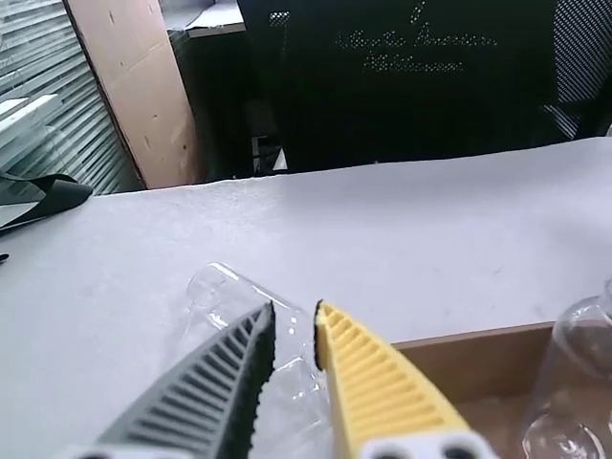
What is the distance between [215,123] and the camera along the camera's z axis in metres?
1.38

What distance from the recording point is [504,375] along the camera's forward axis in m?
0.22

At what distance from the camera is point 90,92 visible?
925mm

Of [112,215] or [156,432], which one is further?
[112,215]

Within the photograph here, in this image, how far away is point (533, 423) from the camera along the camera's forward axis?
0.22m

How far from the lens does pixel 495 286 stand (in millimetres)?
300

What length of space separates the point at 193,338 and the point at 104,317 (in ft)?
0.26

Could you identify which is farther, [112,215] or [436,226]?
[112,215]

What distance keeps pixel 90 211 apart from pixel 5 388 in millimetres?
213

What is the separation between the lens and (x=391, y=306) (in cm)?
29.6

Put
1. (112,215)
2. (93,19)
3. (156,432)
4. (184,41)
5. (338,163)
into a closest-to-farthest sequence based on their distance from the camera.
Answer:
(156,432), (112,215), (338,163), (93,19), (184,41)

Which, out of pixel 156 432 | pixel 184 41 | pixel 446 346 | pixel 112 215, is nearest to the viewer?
pixel 156 432

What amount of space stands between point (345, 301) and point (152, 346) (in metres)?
0.14

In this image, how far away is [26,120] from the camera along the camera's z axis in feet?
2.48

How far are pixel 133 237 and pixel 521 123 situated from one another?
0.47 metres

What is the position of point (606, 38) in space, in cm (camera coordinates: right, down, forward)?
(32.0, -20.5, 45.7)

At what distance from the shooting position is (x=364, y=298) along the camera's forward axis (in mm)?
305

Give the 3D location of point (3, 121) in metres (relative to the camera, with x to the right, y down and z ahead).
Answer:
(-0.495, -0.177, 0.703)

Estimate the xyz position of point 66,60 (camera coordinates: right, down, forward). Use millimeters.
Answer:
(-478, -337, 858)

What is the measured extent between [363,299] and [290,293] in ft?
0.18

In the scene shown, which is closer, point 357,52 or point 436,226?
point 436,226

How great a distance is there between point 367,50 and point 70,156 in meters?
0.68

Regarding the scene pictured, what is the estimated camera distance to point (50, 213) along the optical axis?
17.79 inches
